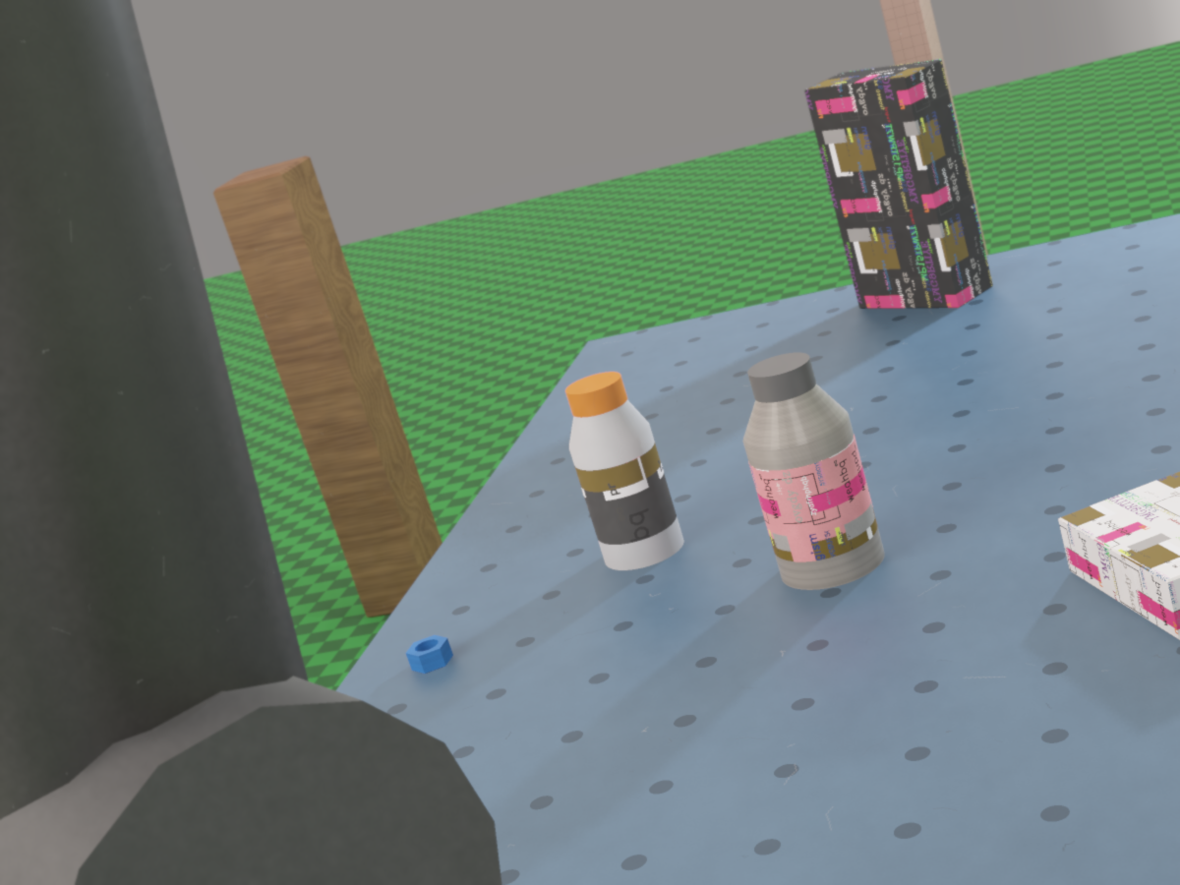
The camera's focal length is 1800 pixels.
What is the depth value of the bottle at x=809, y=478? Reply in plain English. From where the picture was taken, the bottle at x=809, y=478 is about 837mm away.
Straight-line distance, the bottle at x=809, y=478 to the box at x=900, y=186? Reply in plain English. The 3D distance between the bottle at x=809, y=478 and the box at x=900, y=186 comes to 420mm.
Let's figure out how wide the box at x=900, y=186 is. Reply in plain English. The breadth of the box at x=900, y=186 is about 94mm.
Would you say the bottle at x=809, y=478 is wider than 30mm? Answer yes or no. yes
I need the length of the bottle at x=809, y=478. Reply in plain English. Lengthwise, the bottle at x=809, y=478 comes in at around 112mm.
